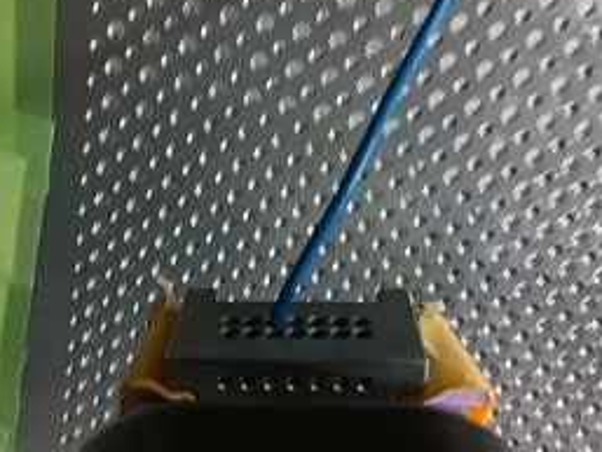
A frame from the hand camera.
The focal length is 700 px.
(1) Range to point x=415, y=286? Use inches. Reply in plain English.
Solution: Looking through the camera, point x=415, y=286 is about 17.1 in away.
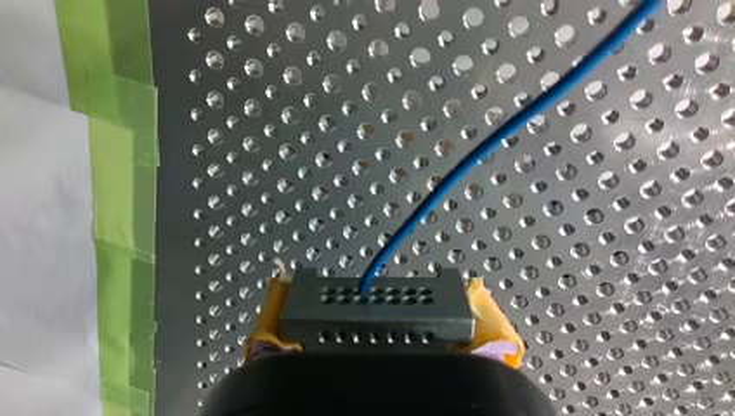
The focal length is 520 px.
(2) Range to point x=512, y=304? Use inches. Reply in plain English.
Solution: Looking through the camera, point x=512, y=304 is about 11.7 in away.
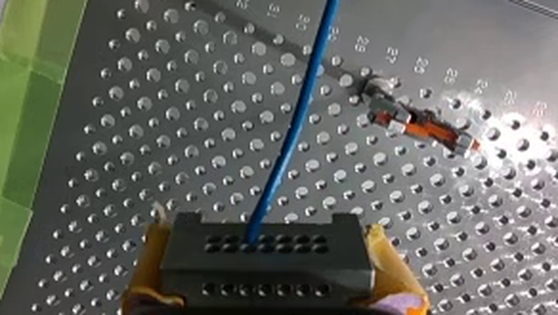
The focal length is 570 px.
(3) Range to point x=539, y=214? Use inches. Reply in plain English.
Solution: Looking through the camera, point x=539, y=214 is about 15.3 in away.
